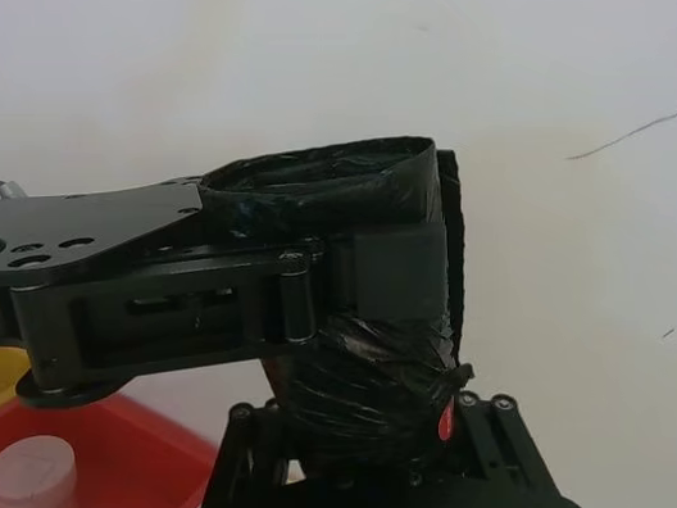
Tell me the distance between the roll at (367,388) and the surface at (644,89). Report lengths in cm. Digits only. 18.1
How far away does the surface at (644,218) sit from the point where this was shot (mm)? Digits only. 222
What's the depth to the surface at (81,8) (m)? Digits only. 0.313
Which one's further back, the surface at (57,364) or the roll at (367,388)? roll at (367,388)
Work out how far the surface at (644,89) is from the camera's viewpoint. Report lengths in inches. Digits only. 8.1
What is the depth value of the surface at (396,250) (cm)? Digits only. 10.0
